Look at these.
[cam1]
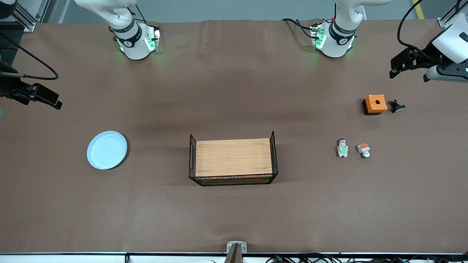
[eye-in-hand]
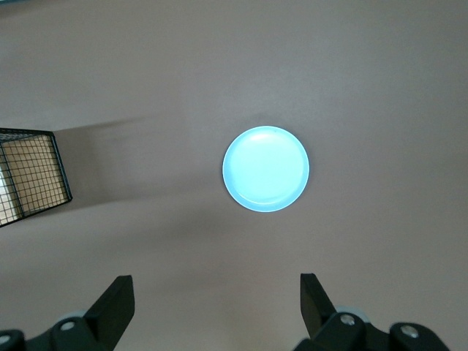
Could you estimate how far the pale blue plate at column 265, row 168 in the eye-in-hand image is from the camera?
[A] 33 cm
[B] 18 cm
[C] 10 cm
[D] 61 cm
[D] 61 cm
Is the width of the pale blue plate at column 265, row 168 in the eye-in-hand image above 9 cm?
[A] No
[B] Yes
[B] Yes
